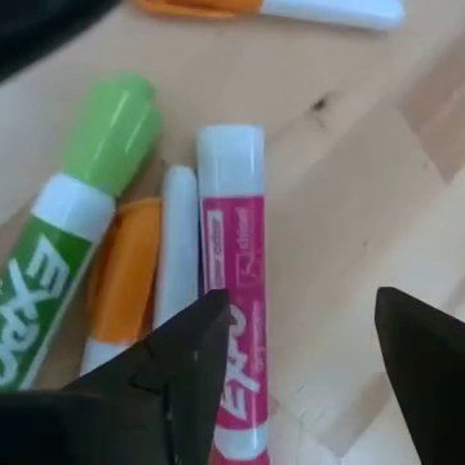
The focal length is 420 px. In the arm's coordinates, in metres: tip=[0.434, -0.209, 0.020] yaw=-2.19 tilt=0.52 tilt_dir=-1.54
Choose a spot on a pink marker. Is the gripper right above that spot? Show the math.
Pink marker: at (238, 258)
Spot straight below the gripper: (269, 294)
Offset right in the image ~ -0.016 m
Offset up in the image ~ 0.013 m
Image right, in the arm's axes = (cos(yaw), sin(yaw)) = (cos(-2.19), sin(-2.19)) = (-0.580, -0.814)
Image up, in the arm's axes = (-sin(yaw), cos(yaw)) = (0.814, -0.580)
Move = offset right * image right + offset up * image up = -0.016 * (-0.580, -0.814) + 0.013 * (0.814, -0.580) = (0.020, 0.005) m
New position = tip + move = (0.434, -0.209) + (0.020, 0.005) = (0.454, -0.204) m
Length of the move = sqrt(0.020**2 + 0.005**2) = 0.021 m
Lined up (within 0.02 m)? 0.021 >= 0.02, so no
